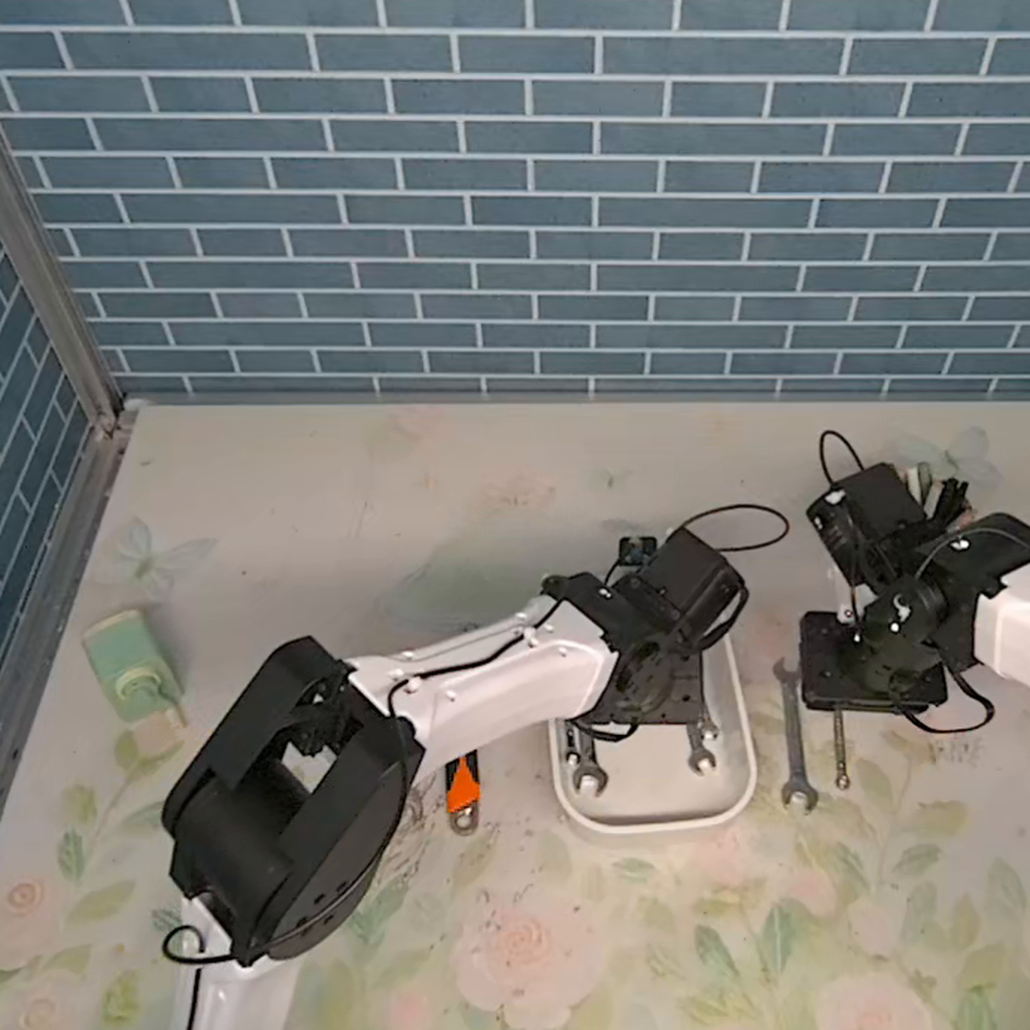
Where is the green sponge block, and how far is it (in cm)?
(131, 668), 93.5 cm
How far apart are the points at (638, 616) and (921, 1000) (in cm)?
39.5
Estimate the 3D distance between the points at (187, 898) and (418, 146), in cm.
71.0
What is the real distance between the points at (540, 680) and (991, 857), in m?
0.502
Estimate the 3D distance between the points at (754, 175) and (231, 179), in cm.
50.1
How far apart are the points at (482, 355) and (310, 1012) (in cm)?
68.4
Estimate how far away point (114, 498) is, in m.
1.151
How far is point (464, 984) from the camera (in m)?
0.841
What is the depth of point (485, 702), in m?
0.576
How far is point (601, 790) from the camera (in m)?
0.929
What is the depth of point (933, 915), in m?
0.876
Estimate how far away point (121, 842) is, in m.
0.911
